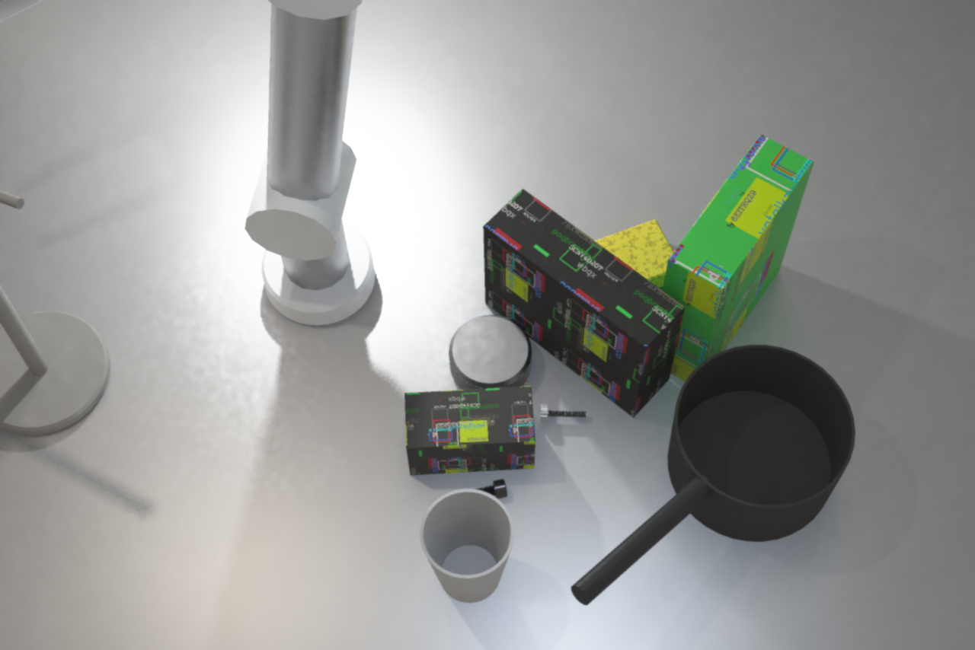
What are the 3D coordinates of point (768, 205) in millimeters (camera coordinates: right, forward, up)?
(263, 1381, 112)

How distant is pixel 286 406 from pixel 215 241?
0.716ft

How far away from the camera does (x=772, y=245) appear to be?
4.765ft

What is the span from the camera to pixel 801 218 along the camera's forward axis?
161.6cm

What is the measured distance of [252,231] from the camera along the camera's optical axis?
4.676 ft

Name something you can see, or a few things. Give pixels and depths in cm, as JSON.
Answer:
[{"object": "cup", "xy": [468, 543], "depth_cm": 143.2}]

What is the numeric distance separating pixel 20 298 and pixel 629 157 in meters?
0.681

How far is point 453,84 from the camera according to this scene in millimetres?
1709

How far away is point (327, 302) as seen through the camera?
1.532m

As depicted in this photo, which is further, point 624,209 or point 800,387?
point 624,209

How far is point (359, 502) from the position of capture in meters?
1.462

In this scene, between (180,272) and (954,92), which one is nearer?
(180,272)

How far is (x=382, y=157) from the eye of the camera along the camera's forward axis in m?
1.661

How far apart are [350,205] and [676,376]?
40.7 cm

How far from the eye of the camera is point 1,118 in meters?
1.693

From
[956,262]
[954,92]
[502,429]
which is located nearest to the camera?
[502,429]

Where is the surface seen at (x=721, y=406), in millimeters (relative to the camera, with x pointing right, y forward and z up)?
(238, 1504, -83)

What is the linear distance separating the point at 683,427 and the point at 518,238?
26.0cm
